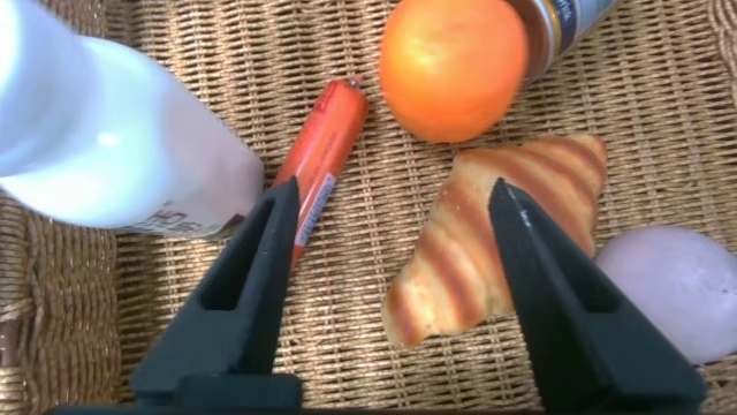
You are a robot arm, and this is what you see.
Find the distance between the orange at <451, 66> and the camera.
Approximately 158 millimeters.
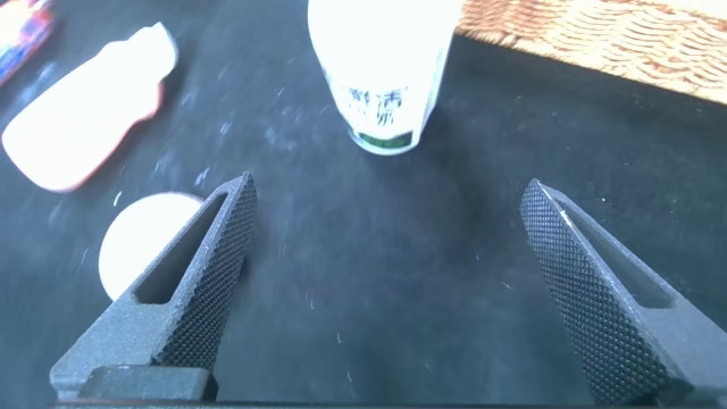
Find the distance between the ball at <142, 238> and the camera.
Approximately 211 millimeters.
